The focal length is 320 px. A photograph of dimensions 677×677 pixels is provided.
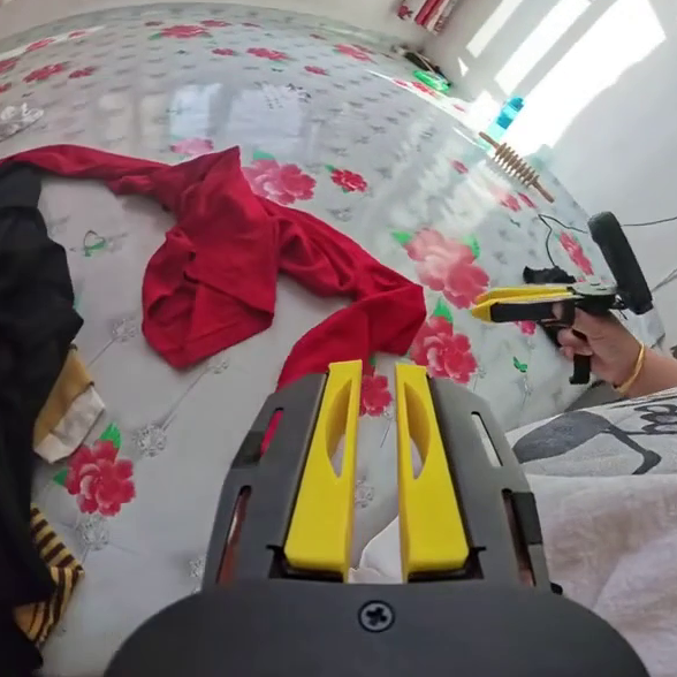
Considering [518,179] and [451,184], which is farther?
[518,179]

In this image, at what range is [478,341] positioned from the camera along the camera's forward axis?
0.66m

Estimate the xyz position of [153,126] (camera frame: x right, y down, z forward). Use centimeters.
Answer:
(-47.4, -52.7, 64.8)

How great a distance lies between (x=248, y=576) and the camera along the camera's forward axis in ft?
0.18

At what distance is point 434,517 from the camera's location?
2.52 inches

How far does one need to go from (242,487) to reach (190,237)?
521mm

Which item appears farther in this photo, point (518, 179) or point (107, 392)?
point (518, 179)

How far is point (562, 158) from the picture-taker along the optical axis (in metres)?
1.34

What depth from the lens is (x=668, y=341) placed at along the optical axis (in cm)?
107.4

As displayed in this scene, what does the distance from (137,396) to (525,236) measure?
3.965 ft

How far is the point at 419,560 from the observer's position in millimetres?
56

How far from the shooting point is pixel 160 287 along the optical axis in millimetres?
456

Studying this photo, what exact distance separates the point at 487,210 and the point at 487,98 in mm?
1288

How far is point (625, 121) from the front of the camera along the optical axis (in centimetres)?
96.1

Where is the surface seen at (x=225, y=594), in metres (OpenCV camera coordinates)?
(-0.023, 0.046, 0.047)

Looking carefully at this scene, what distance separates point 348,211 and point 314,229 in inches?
6.05

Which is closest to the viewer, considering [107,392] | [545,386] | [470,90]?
[107,392]

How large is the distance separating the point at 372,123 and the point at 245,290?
870mm

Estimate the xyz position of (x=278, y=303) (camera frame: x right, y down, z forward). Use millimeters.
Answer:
(-100, -58, 531)

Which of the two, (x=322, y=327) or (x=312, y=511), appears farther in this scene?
(x=322, y=327)

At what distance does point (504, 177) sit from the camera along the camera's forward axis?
1235 millimetres

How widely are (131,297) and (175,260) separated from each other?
8.8 centimetres

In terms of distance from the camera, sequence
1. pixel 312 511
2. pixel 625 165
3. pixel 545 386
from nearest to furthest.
pixel 312 511 < pixel 545 386 < pixel 625 165
